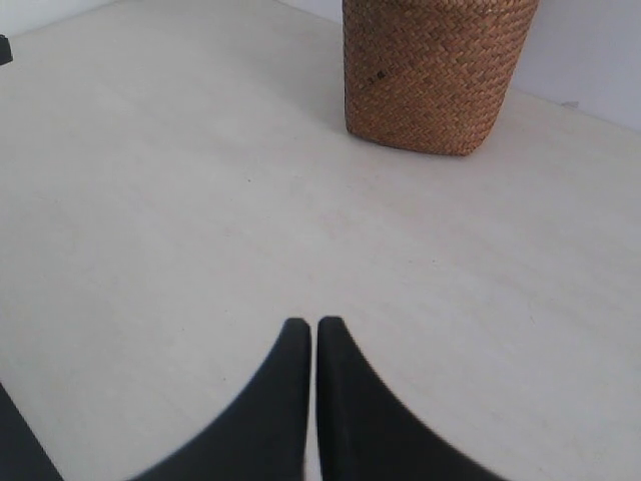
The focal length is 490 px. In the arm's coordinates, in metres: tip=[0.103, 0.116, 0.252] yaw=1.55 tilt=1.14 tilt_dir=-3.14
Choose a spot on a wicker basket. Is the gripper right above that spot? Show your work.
Wicker basket: at (431, 70)
Spot straight below the gripper: below the image
Gap right in the image ≈ 0.109 m
Gap up in the image ≈ 0.390 m
Image right, in the arm's axes = (cos(yaw), sin(yaw)) = (cos(1.55), sin(1.55)) = (0.021, 1.000)
Image up, in the arm's axes = (-sin(yaw), cos(yaw)) = (-1.000, 0.021)
Move = gap right × image right + gap up × image up = 0.109 × (0.021, 1.000) + 0.390 × (-1.000, 0.021) = (-0.388, 0.117) m
Target = tip + move = (0.103, 0.116) + (-0.388, 0.117) = (-0.285, 0.233) m
Length of the move = √((-0.388)² + 0.117²) = 0.405 m
Lined up (within 0.02 m)? 0.405 ≥ 0.02, so no
